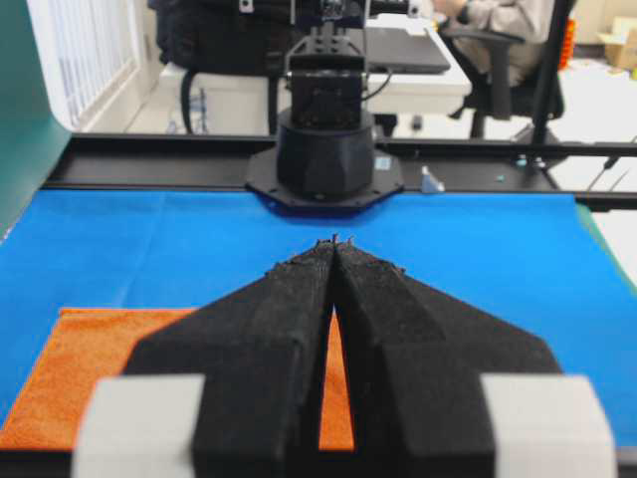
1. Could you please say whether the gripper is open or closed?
It looks closed.
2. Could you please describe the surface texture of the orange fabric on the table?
The orange fabric looks soft and fuzzy, like a terry towel.
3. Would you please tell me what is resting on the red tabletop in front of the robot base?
The tabletop is actually blue, not red, and an orange cloth is lying on it.
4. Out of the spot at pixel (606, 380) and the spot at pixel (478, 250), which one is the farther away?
The spot at pixel (478, 250) is further away.
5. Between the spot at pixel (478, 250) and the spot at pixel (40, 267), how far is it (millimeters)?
About 500mm apart.
